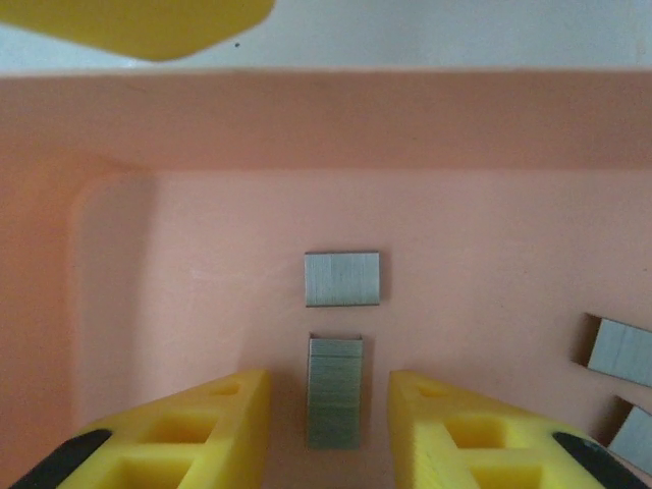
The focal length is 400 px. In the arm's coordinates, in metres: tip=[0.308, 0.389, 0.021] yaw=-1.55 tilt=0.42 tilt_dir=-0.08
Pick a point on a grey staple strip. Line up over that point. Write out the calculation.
Grey staple strip: at (621, 354)
Going straight down, the gripper lands at: (329, 387)
Gap right in the picture: about 0.067 m
Gap up in the picture: about 0.009 m
Picture right, in the arm's axes = (cos(yaw), sin(yaw)) = (cos(-1.55), sin(-1.55)) = (0.021, -1.000)
Picture up, in the arm's axes = (-sin(yaw), cos(yaw)) = (1.000, 0.021)
Move = gap right * picture right + gap up * picture up = 0.067 * (0.021, -1.000) + 0.009 * (1.000, 0.021) = (0.010, -0.067) m
Target = tip + move = (0.308, 0.389) + (0.010, -0.067) = (0.318, 0.322) m
Length of the move = sqrt(0.010^2 + (-0.067)^2) = 0.068 m
Lined up before moving (within 0.02 m)? 0.068 >= 0.02, so no
